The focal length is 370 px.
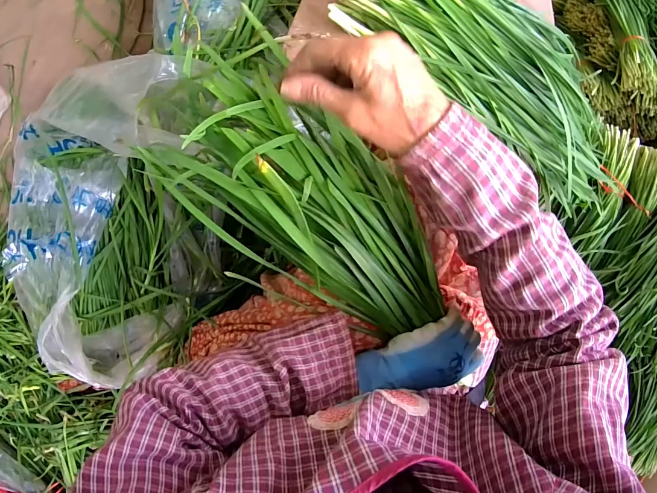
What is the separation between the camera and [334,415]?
0.298 m

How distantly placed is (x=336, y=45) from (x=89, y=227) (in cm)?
52.1

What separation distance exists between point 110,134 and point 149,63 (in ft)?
0.386

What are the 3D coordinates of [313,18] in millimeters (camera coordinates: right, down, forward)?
(-12, -275, 389)

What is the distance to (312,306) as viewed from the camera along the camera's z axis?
40.3cm

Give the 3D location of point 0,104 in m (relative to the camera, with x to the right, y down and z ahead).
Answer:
(-0.807, -0.335, 0.594)

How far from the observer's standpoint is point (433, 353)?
359 millimetres

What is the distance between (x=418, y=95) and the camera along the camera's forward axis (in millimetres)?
213

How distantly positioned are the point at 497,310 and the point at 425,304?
7.9 cm

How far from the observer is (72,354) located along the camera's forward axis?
0.511 meters

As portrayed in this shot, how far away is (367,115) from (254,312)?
0.315 meters

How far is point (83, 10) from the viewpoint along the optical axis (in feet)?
2.203

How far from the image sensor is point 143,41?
27.75 inches

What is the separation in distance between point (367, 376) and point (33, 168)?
25.70 inches

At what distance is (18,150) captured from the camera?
50.5 centimetres

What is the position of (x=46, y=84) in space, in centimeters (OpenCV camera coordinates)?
(-69.4, -39.0, 65.3)

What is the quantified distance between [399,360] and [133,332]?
51.1 cm

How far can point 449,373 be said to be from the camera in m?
0.351
